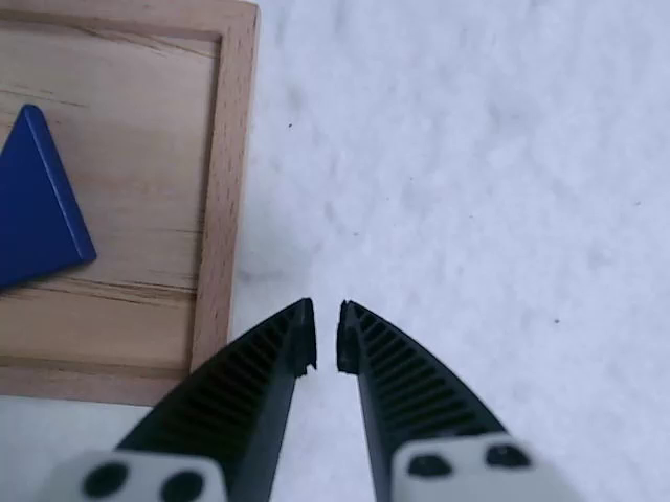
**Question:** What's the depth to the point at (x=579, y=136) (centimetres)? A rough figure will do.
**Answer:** 15

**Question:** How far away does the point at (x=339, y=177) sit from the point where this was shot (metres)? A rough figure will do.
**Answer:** 0.15

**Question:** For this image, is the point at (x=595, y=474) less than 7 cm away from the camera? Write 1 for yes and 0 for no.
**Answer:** 0

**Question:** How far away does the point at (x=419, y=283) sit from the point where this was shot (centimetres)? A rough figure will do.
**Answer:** 15

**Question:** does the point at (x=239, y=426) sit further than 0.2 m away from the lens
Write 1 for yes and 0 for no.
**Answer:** 0

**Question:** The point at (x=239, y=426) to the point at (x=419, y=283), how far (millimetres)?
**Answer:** 78

